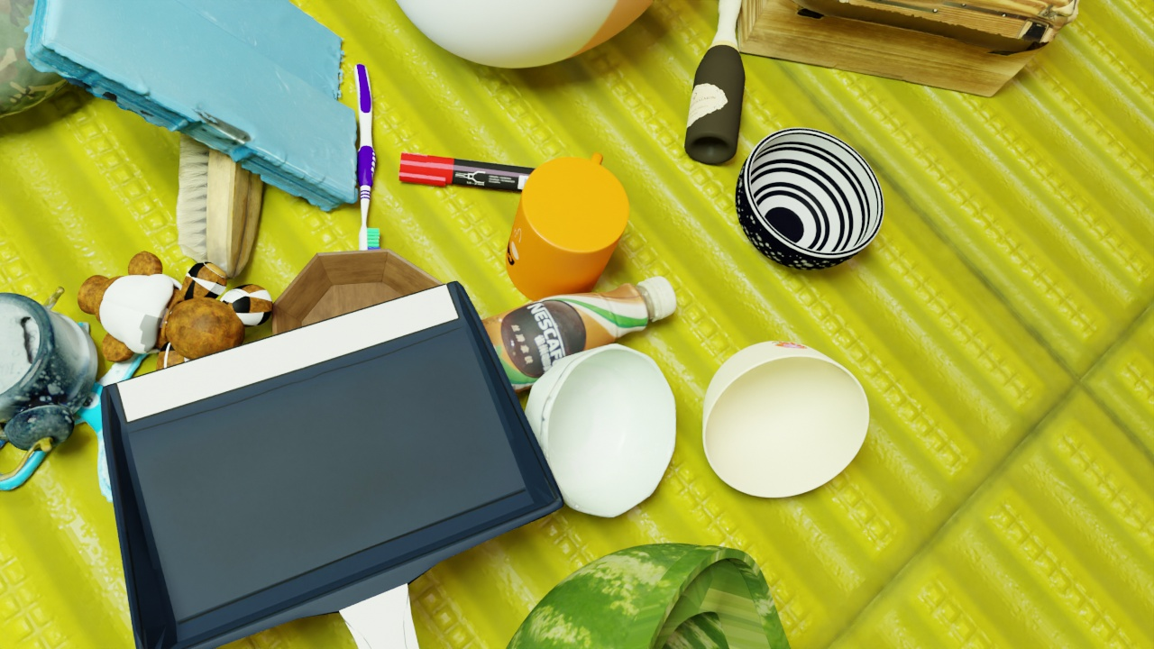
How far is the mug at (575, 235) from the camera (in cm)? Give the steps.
Opposite edges: (567, 156), (567, 293)
Real span ≈ 10.4 cm
Apparent span = 293 − 156 = 137 px
Focal length ≈ 830 px
Depth = focal length × real span / apparent span = 830 × 10.4 / 137 = 63.0 cm
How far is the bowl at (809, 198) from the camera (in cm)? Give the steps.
Opposite edges: (735, 199), (884, 199)
Real span ≈ 12.5 cm
Apparent span = 884 − 735 = 149 px
Depth = focal length × real span / apparent span = 830 × 12.5 / 149 = 69.6 cm
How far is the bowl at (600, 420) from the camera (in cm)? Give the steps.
Opposite edges: (608, 344), (608, 518)
Real span ≈ 12.2 cm
Apparent span = 518 − 344 = 174 px
Depth = focal length × real span / apparent span = 830 × 12.2 / 174 = 58.2 cm
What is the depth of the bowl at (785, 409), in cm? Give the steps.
Opposite edges: (703, 419), (869, 419)
Real span ≈ 12.4 cm
Apparent span = 869 − 703 = 166 px
Depth = focal length × real span / apparent span = 830 × 12.4 / 166 = 62.0 cm
